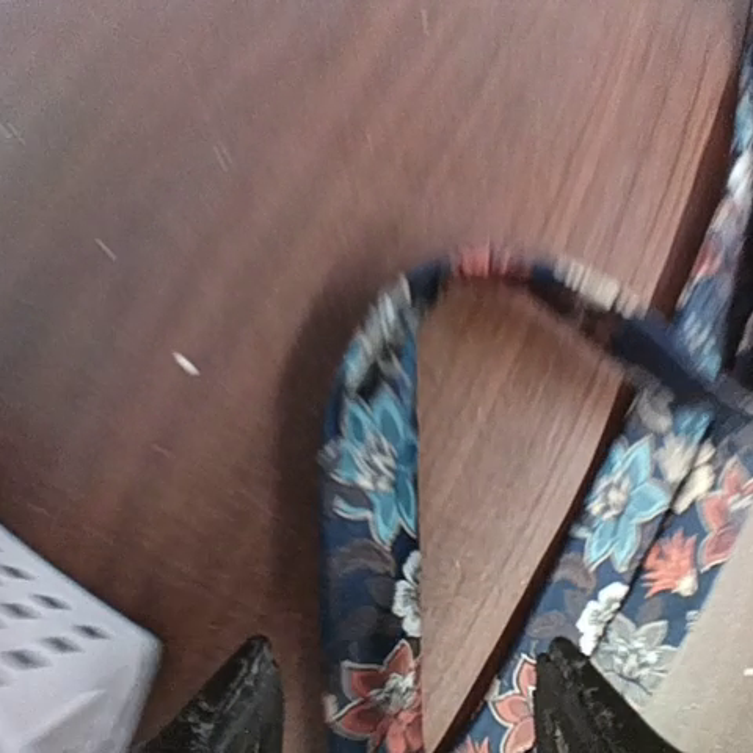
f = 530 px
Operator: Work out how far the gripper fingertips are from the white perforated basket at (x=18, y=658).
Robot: 8.4 cm.
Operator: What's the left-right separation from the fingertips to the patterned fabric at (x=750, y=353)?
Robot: 11.6 cm right.
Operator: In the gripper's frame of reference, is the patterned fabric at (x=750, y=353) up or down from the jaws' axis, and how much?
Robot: 3.6 cm up.
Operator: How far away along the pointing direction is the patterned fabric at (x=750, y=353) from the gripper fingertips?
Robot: 8.3 cm.
